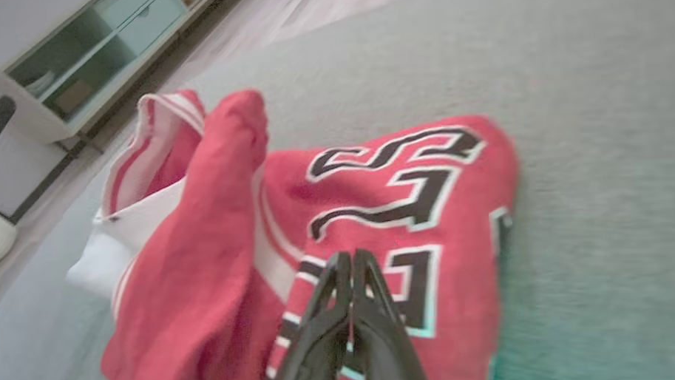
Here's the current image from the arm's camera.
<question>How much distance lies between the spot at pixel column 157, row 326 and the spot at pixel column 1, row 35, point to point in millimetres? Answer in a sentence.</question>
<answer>From the spot at pixel column 157, row 326 to the spot at pixel column 1, row 35 it is 2350 mm.</answer>
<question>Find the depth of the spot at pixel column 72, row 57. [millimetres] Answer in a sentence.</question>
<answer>In this image, the depth of the spot at pixel column 72, row 57 is roughly 1878 mm.</answer>
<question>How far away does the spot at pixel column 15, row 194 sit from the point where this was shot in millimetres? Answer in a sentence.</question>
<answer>The spot at pixel column 15, row 194 appears at a camera distance of 1797 mm.</answer>
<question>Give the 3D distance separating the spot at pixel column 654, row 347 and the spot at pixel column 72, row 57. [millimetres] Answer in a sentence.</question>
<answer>Measured point to point, the spot at pixel column 654, row 347 and the spot at pixel column 72, row 57 are 2366 mm apart.</answer>
